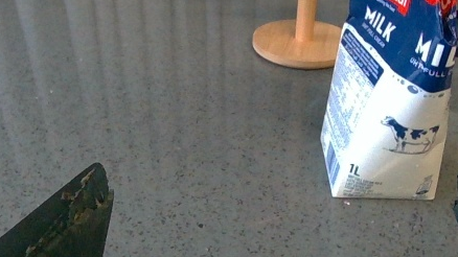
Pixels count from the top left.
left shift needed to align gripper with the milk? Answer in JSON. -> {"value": false}
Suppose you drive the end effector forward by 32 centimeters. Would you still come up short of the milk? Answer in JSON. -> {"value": false}
